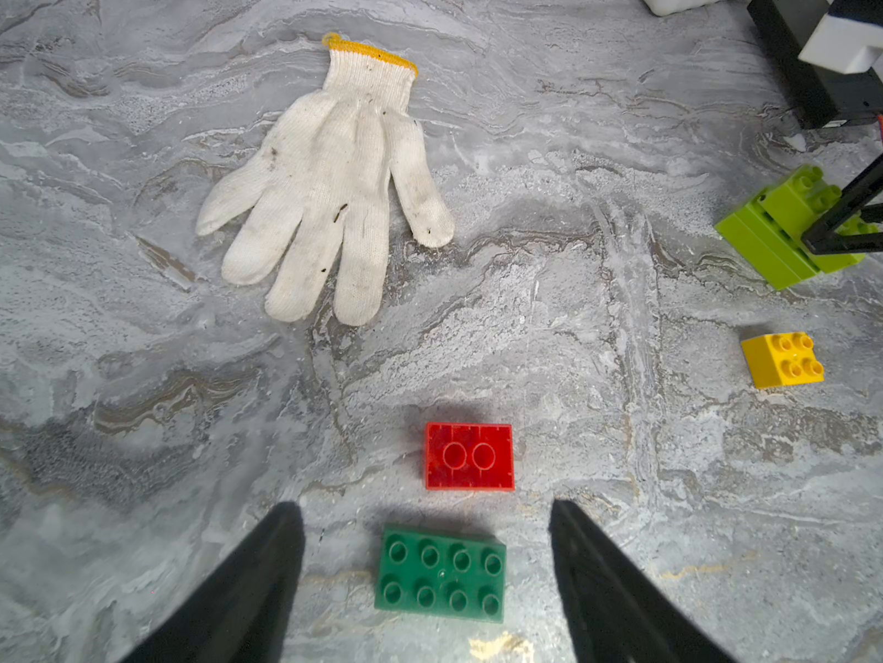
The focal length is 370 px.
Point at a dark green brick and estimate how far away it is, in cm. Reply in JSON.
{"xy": [441, 574], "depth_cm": 18.3}
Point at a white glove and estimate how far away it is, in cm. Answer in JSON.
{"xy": [331, 183], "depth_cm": 25.4}
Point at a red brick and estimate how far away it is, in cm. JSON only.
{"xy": [468, 457], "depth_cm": 20.1}
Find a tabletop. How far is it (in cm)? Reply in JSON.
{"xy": [78, 343], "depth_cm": 21.5}
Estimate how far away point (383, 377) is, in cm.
22.8
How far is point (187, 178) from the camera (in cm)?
25.4
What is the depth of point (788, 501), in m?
0.232
